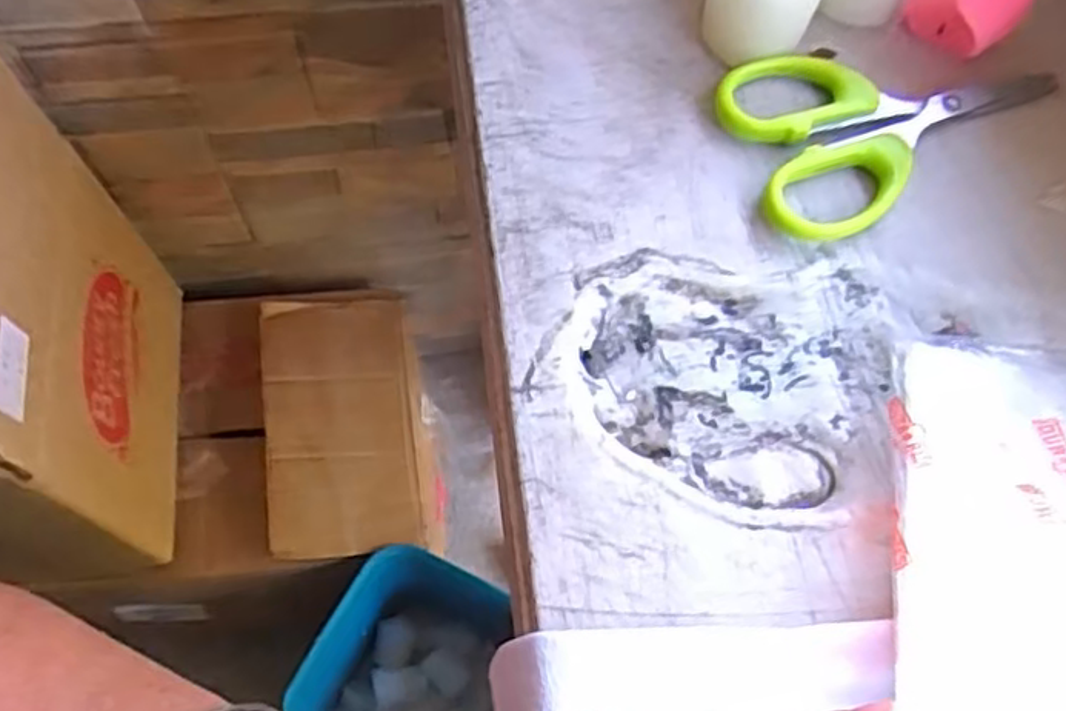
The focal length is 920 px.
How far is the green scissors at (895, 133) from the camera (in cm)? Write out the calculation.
Edge pixels: (732, 68), (1046, 96)
Physical span parallel to the image plane ≈ 10.3 cm
Apparent span = √((1046 − 732)² + (96 − 68)²) = 315 px
Depth = focal length × physical span ÷ apparent span = 920 × 10.3 ÷ 315 = 30.1 cm
